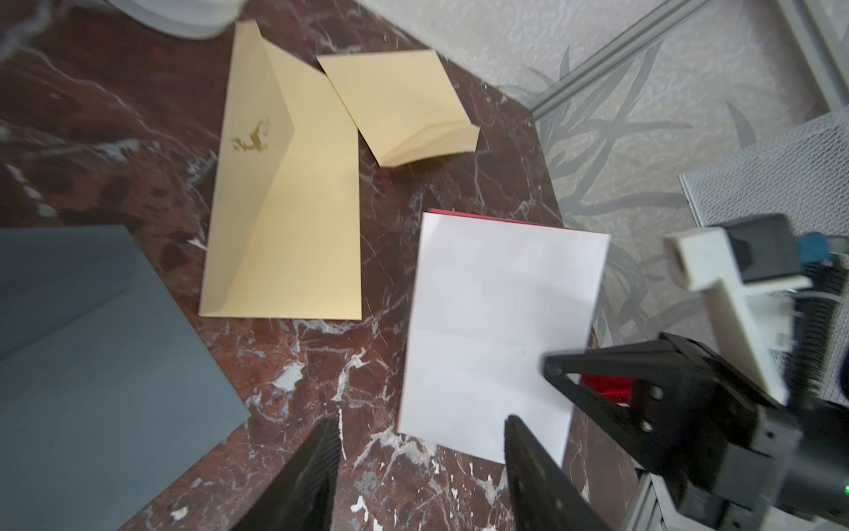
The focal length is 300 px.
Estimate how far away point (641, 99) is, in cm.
55.9
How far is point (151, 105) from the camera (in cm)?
19.0
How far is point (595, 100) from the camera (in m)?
0.611
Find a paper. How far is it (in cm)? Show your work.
Location: (497, 331)
Opposite edges: (486, 459), (516, 223)
Size in the image = √((516 − 486)² + (459 − 223)²) = 238 px
Physical size ≈ 16.7 cm
Distance from the camera = focal length × physical size ÷ size in the image = 300 × 16.7 ÷ 238 = 21.1 cm
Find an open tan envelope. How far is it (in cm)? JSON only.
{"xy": [284, 221], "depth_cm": 22.7}
